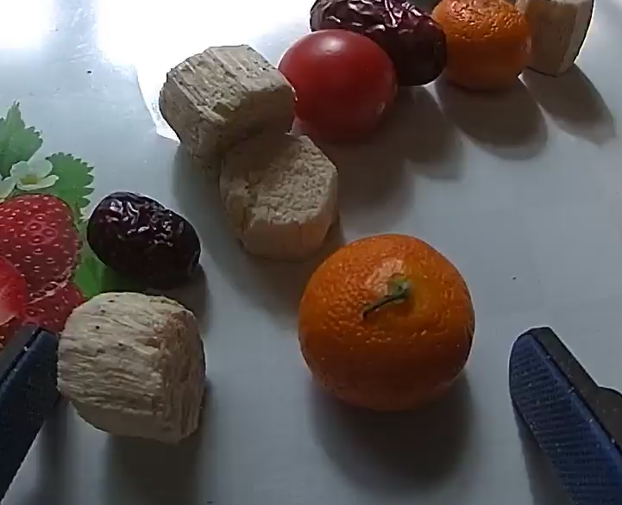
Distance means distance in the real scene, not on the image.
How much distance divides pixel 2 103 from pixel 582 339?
18.6 centimetres

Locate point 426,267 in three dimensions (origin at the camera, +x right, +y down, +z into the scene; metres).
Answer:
(0.022, 0.003, 0.098)

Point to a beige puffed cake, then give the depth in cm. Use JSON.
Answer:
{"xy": [133, 375], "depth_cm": 8.7}

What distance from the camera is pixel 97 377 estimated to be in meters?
0.088

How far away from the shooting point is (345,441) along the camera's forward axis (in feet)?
0.355

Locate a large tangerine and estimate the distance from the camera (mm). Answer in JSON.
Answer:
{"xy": [385, 321], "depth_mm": 92}

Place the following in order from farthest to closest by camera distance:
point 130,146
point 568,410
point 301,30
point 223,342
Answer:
point 301,30, point 130,146, point 223,342, point 568,410

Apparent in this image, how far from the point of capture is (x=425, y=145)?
0.481 ft

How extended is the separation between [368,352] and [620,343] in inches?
2.93

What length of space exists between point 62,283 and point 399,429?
8.7cm

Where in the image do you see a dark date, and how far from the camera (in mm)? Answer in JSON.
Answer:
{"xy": [142, 240], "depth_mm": 112}

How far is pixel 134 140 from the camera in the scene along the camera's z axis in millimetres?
143

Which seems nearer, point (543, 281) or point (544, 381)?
point (544, 381)

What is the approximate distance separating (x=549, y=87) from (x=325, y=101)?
86 mm

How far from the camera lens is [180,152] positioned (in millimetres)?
142

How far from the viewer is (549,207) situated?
0.452 ft

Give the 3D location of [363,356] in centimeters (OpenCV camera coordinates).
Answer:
(0.9, 1.9, 9.3)

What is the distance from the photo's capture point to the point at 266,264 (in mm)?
128

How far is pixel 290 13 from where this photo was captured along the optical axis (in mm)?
173

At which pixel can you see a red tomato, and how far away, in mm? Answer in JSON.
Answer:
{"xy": [338, 84], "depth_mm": 128}

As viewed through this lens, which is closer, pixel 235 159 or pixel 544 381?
pixel 544 381
